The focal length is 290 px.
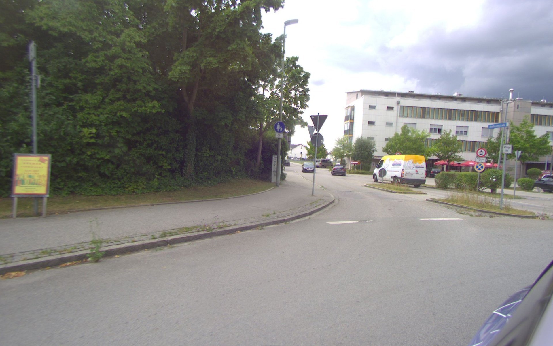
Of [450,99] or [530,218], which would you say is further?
[450,99]

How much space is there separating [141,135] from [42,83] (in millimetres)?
2747

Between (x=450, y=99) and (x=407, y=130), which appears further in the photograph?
(x=450, y=99)

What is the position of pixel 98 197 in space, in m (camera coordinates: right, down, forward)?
(-4.72, 0.72, 7.73)

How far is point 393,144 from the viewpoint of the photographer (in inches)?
2064

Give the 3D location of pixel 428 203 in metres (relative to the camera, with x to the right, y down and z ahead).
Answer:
(6.52, 1.34, 11.96)

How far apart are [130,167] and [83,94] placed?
7.67ft

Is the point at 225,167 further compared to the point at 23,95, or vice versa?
the point at 225,167

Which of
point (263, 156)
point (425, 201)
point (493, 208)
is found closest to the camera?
point (493, 208)

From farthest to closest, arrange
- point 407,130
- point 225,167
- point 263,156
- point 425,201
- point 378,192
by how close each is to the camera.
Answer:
point 407,130 → point 263,156 → point 378,192 → point 225,167 → point 425,201

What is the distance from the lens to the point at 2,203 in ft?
20.4

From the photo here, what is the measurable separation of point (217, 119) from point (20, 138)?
5.20 meters

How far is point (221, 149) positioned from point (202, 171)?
5.01 ft

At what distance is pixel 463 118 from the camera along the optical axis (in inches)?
2128

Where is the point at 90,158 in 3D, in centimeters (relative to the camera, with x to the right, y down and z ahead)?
(-591, -35, 927)

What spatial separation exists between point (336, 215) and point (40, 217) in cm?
690

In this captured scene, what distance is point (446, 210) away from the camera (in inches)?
390

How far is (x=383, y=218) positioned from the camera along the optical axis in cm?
794

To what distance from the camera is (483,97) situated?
55.3 m

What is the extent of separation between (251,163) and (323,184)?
5.31 meters

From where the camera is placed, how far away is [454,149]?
4581 cm

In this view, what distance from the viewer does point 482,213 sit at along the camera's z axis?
9399 millimetres

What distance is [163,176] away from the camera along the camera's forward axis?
10032 millimetres
